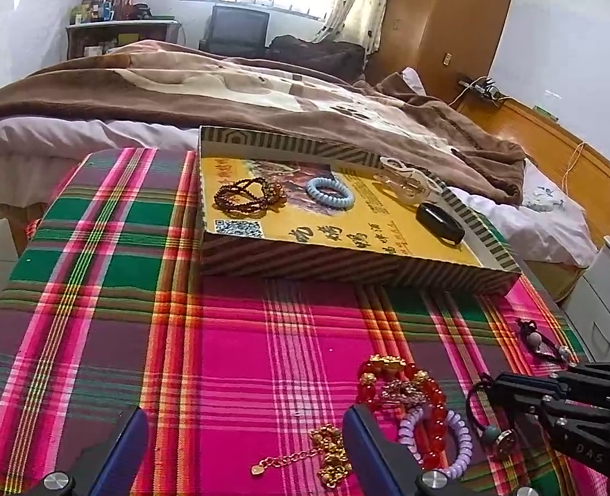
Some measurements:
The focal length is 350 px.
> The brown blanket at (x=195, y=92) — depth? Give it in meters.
Roughly 0.813 m
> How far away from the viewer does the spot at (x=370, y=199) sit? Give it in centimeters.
Roughly 40.7 cm
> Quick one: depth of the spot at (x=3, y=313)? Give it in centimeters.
Roughly 15.0 cm
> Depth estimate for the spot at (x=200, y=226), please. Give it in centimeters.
Roughly 24.3 cm
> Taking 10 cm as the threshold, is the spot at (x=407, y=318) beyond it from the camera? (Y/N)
Y
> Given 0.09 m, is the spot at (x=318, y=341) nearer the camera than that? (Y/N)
N
